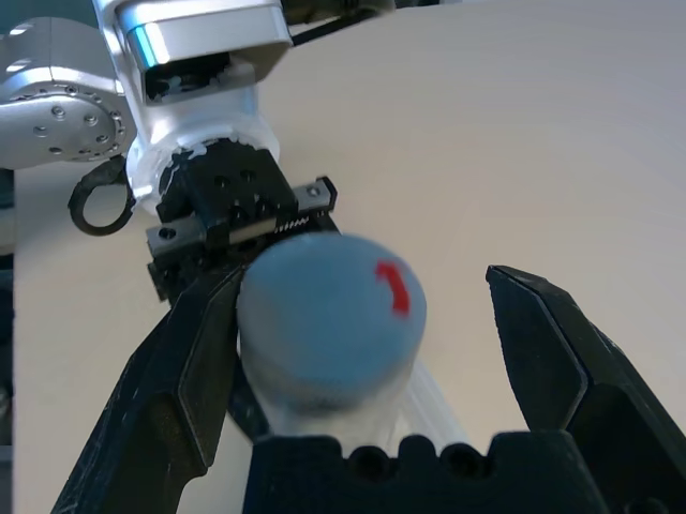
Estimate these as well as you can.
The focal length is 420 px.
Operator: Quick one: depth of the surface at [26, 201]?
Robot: I'd say 37.3 cm.
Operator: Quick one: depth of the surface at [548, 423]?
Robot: I'd say 8.9 cm.
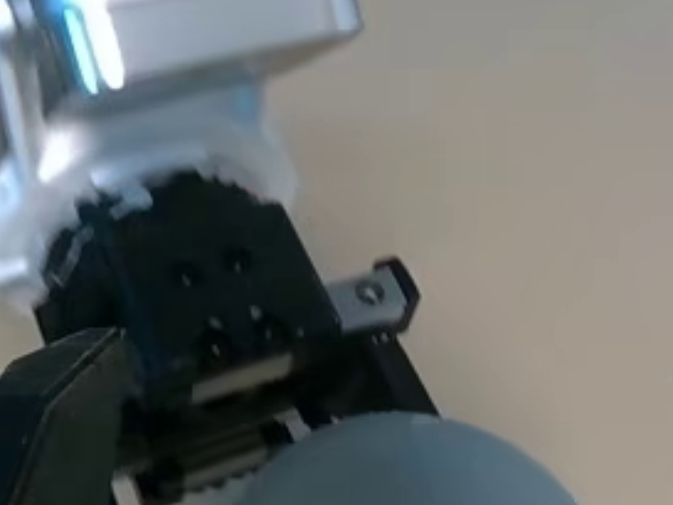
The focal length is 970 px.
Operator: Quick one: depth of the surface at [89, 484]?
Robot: I'd say 10.6 cm.
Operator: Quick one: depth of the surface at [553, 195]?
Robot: I'd say 45.7 cm.
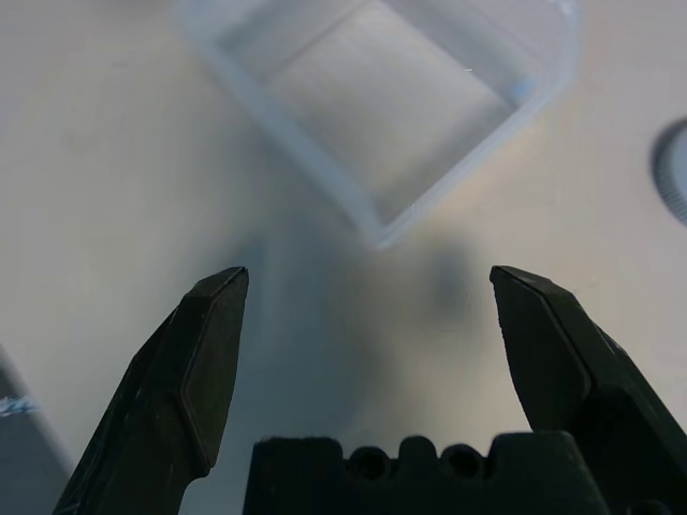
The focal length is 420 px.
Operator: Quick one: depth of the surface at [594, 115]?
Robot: I'd say 16.5 cm.
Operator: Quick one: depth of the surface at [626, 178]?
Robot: I'd say 15.7 cm.
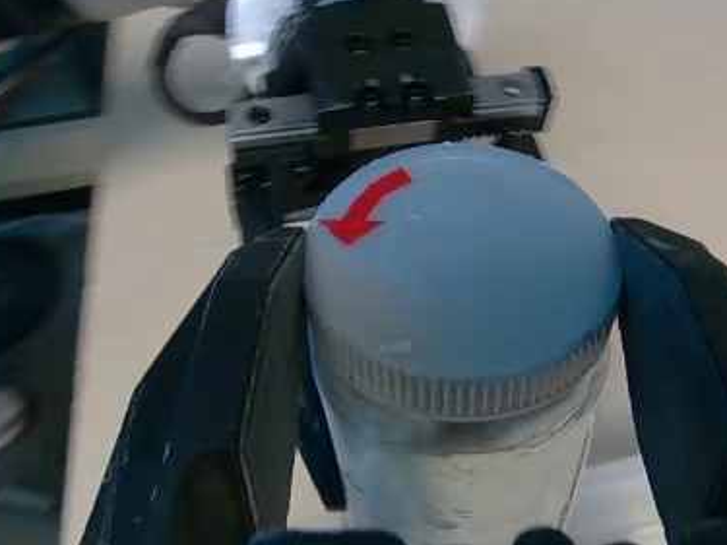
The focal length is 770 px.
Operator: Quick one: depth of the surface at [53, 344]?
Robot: I'd say 111.8 cm.
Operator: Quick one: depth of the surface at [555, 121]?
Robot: I'd say 40.5 cm.
